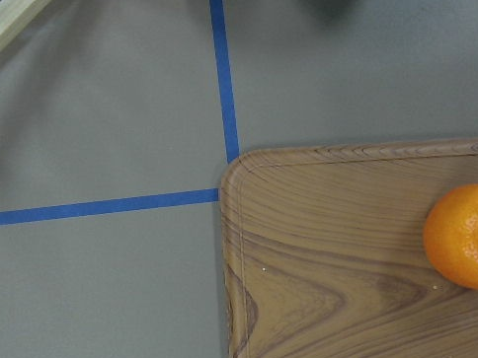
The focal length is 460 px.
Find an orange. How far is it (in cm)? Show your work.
Location: (472, 243)
Endpoints: (472, 183), (472, 288)
Size in the image = 288 - 183 = 105 px
True size ~ 6.8 cm
Depth = focal length * true size / size in the image = 460 * 6.8 / 105 = 29.8 cm
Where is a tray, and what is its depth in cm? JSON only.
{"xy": [356, 343], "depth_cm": 33.6}
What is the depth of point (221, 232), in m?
0.349
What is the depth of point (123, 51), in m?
0.357
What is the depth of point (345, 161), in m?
0.340
